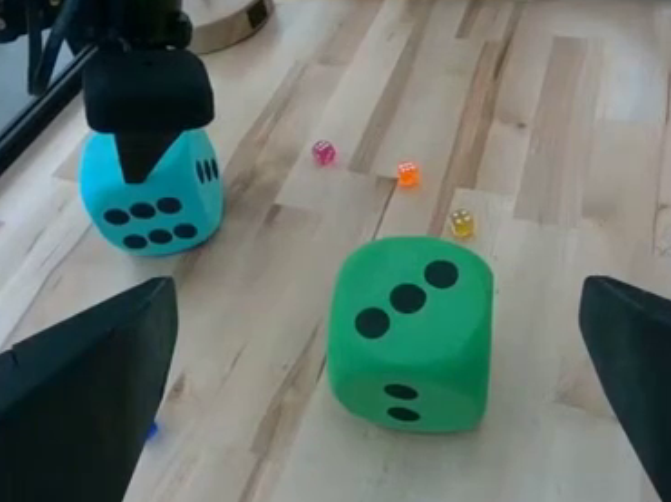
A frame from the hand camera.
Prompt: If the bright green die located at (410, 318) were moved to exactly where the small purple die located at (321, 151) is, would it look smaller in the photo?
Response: yes

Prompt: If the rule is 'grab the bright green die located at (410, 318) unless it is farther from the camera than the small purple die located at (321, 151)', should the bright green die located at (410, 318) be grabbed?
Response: yes

